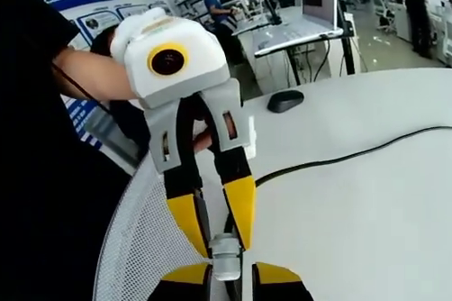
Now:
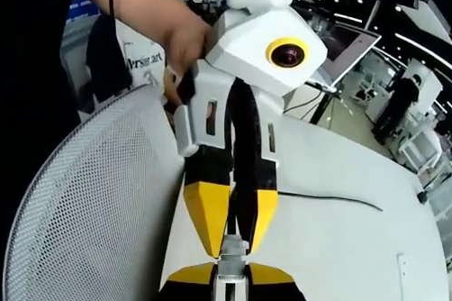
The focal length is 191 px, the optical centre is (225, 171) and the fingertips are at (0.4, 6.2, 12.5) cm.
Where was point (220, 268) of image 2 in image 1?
[215, 267]
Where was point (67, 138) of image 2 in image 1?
[121, 199]
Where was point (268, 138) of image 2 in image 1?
[226, 127]
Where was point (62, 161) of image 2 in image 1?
[123, 216]
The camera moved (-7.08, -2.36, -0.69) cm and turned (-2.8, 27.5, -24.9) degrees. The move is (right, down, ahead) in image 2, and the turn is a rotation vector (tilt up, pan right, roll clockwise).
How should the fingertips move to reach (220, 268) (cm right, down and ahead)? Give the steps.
Same point in image 1: (215, 267)
Lens distortion: significant, but it mostly cancels in the depth
Without the rotation = (215, 267) rotated by (2.8, -27.5, 24.9) degrees = (68, 237)
Parallax in x = 68 − 220 = -152 px
Pixels from centre = 68 − 225 = -157 px
Depth = (focal length × move right − pixels from centre × move ahead) / parallax = (191 × (-7.08) − (-157) × (-0.69)) / (-152) = (-1352.28 − 108.33) / (-152) = -1460.61 / (-152) = 9.6 cm
Right of the camera ≈ -0.3 cm
Down from the camera ≈ 5.4 cm
From the fingertips = (right, down, depth) − fingertips = (-0.3, 5.4, 9.6) − (0.4, 6.2, 12.5) = (-0.7, -0.8, -2.9) cm
Between the fingers? maybe
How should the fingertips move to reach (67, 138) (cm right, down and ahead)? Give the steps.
Same point in image 1: (121, 199)
Lens distortion: too large to triangulate
Depth by eye ≈ 15.0 cm
Right of the camera ≈ -16.8 cm
Down from the camera ≈ -3.6 cm
From the fingertips = (right, down, depth) − fingertips = (-16.8, -3.6, 15.0) − (0.4, 6.2, 12.5) = (-17.2, -9.8, 2.5) cm
Between the fingers? no
